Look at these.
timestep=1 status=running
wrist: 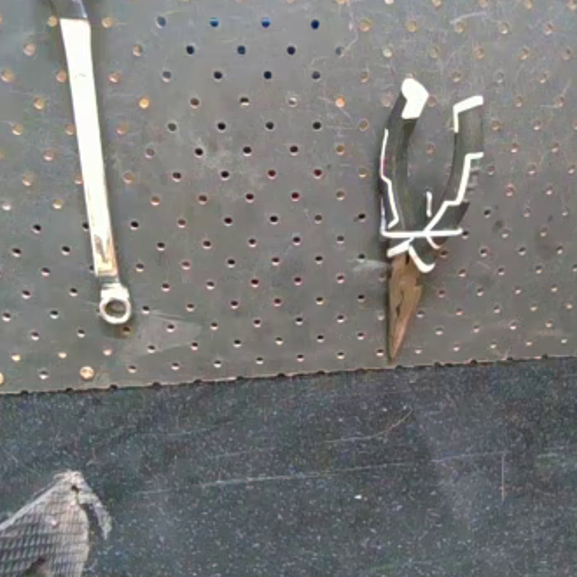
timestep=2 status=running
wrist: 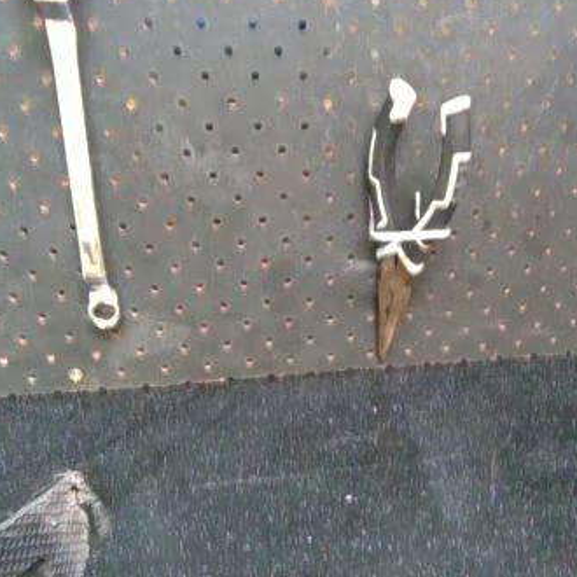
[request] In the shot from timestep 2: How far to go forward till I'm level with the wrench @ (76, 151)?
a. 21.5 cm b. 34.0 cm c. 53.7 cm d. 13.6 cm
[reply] a
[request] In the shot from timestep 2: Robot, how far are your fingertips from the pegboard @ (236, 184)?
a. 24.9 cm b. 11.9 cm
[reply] a
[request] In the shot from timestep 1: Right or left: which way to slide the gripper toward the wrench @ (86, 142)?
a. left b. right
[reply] a
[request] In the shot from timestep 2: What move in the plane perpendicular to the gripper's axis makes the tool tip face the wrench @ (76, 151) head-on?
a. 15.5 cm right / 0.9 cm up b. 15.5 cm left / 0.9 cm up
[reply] b
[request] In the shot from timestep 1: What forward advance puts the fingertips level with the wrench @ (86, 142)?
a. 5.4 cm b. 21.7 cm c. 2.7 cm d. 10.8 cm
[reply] b
